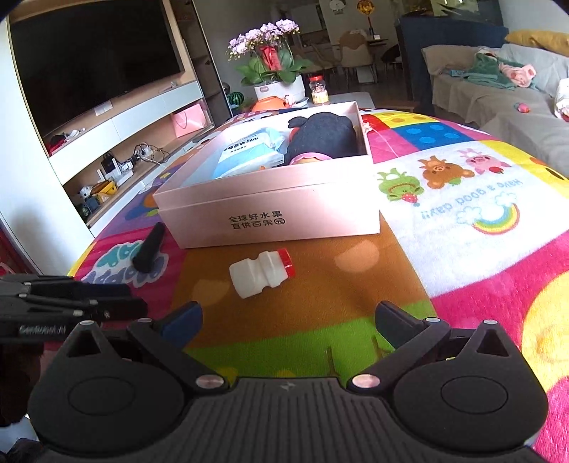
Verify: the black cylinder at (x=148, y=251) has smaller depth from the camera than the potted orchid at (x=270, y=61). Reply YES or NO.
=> YES
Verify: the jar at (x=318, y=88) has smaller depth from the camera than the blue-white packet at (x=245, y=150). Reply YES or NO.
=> NO
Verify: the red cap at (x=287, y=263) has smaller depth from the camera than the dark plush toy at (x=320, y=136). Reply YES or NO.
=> YES
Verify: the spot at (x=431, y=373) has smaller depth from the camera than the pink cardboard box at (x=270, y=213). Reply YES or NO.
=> YES
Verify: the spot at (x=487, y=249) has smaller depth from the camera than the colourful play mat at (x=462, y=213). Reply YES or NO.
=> YES
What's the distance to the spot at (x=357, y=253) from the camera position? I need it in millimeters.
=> The spot at (x=357, y=253) sits about 196mm away.
